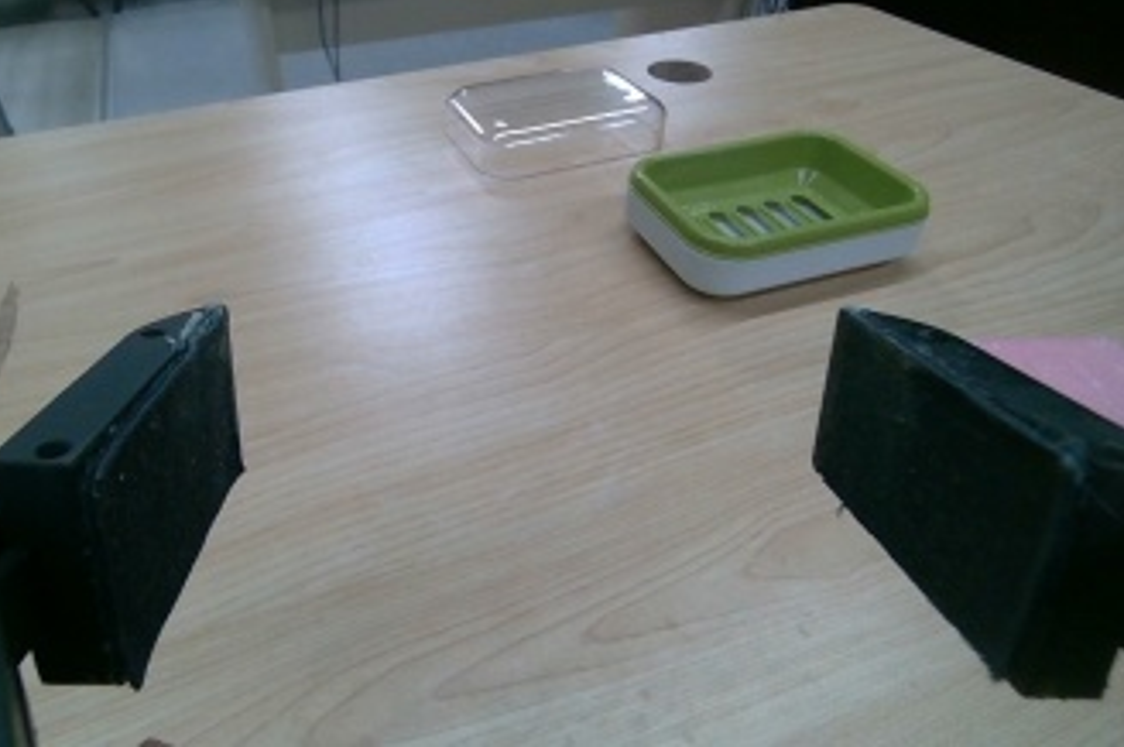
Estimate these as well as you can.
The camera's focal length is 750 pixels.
Query: Which half of the picture would contain the pink soap bar, left or right, after a flip that keeps the top and bottom edges where they are?
Result: Left.
Query: Splitting the image down the middle, would the right piece hold less or more of the pink soap bar than the left piece?
Result: More.
Query: To push the green soap dish at pixel <769, 210> off the farther of the photo's left and right edges, which side of it do I poke, left or right?
Result: Right.
